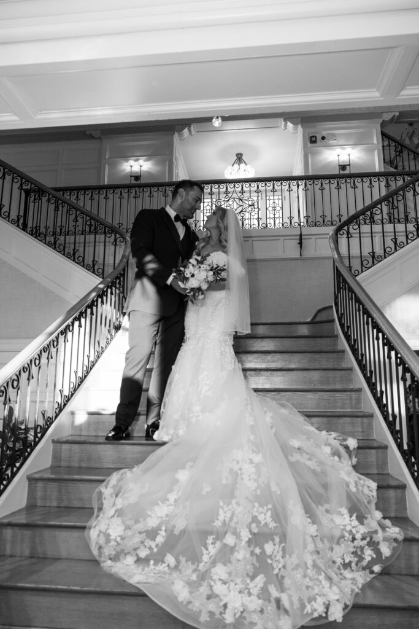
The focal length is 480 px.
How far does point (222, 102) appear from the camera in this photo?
2.32 meters

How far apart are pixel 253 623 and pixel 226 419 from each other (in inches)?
41.5

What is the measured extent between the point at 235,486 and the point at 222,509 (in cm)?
14

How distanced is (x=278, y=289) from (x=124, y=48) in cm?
524

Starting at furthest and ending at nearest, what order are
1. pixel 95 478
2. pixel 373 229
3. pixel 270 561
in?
1. pixel 373 229
2. pixel 95 478
3. pixel 270 561

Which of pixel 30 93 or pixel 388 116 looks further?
pixel 388 116

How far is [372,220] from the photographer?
643 cm

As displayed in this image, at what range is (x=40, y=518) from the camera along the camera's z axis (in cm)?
243

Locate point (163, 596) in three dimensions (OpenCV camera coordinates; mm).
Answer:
(-181, 1110, 1888)

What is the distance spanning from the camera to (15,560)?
232 centimetres

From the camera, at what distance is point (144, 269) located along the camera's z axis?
330 cm

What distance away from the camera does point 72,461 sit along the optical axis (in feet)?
9.93

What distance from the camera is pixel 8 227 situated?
20.4ft

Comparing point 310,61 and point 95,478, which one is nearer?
point 310,61

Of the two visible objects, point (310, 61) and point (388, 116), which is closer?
point (310, 61)

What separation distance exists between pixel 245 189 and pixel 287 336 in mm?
8518

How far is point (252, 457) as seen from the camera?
7.70 ft

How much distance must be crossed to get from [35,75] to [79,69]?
0.70ft

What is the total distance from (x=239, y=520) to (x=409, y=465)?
108 centimetres

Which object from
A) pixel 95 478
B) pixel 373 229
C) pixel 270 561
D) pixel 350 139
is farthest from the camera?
pixel 350 139

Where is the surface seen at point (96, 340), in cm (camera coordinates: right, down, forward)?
(-98, 23, 414)

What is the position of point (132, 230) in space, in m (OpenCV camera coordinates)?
(-0.55, -0.60, 3.41)

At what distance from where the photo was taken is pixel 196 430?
263 centimetres
